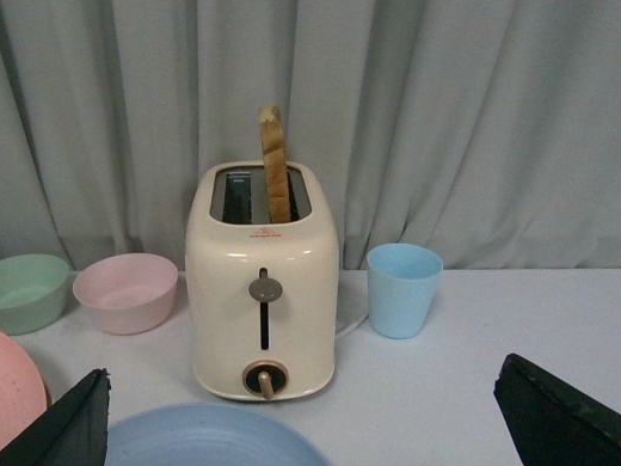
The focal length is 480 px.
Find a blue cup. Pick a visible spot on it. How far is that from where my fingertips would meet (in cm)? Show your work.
Where the fingertips would meet: at (283, 371), depth ≈ 10.0 cm
Blue cup: at (397, 316), depth ≈ 48.6 cm
Ahead = object depth - fingertip depth = 48.6 - 10.0 = 38.6 cm
Right of the fingertips ≈ 14.7 cm
Down from the fingertips ≈ 3.0 cm
Total distance = sqrt(ahead^2 + right^2 + down^2) = sqrt(38.6^2 + 14.7^2 + 3.0^2) = 41.4 cm
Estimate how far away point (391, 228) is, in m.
0.57
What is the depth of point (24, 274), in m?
0.58
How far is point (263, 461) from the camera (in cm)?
36.7
